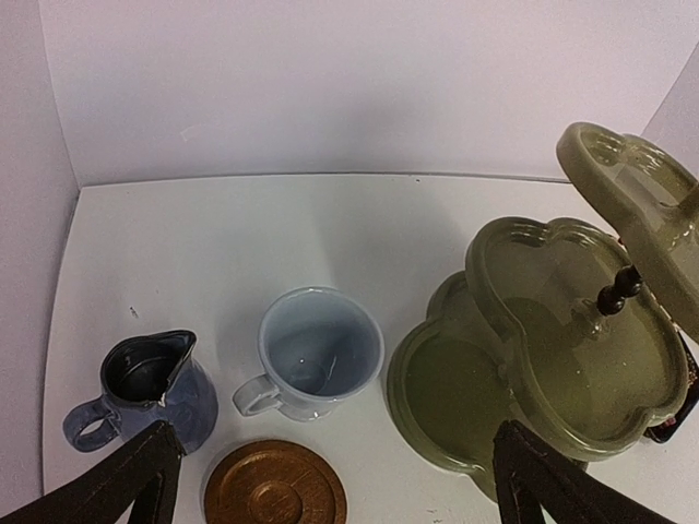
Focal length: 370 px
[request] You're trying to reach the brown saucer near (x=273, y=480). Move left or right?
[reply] Hmm, left.
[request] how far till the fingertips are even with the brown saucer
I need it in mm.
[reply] Roughly 90mm ahead of the tips.
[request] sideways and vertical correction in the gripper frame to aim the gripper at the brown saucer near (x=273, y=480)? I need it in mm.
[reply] Go 51mm left and 178mm down.
